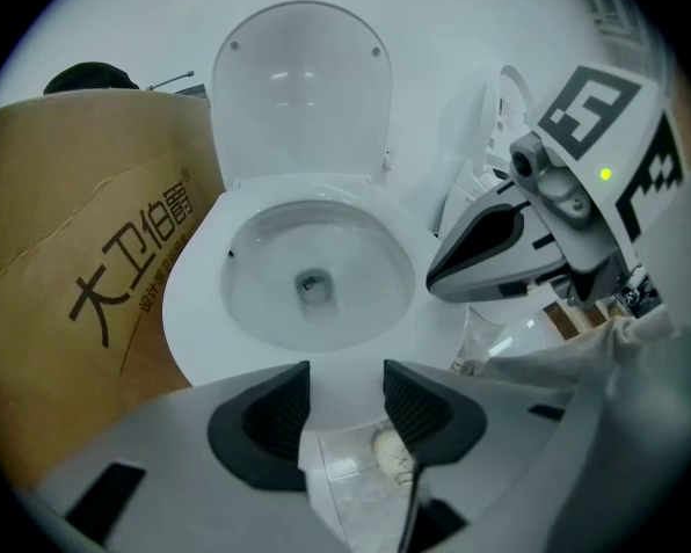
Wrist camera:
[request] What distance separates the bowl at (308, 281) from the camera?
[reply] 49.8 cm
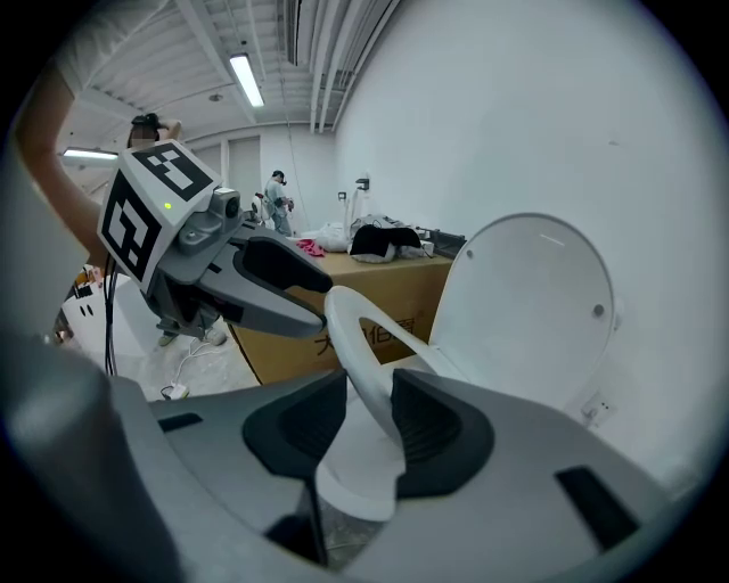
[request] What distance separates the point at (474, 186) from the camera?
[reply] 52.1 cm
